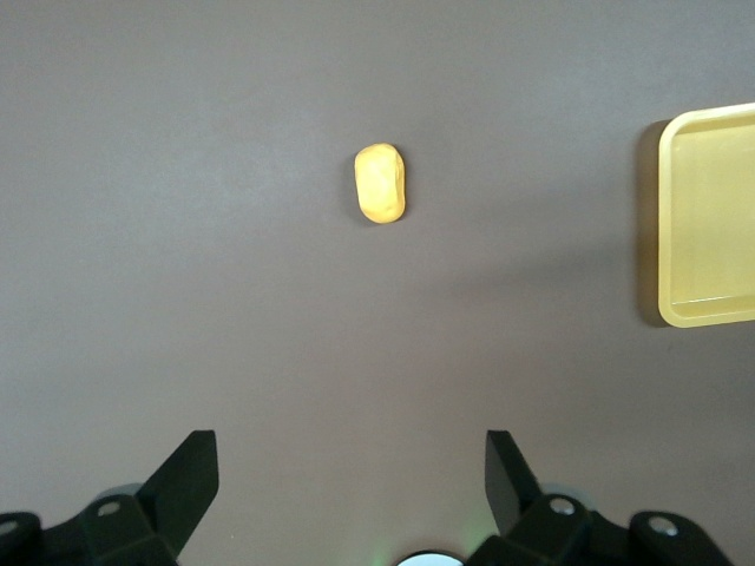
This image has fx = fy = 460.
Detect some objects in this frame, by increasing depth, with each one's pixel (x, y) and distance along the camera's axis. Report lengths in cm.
yellow block: [379, 168]; 51.7 cm
yellow plastic tray: [707, 202]; 55.2 cm

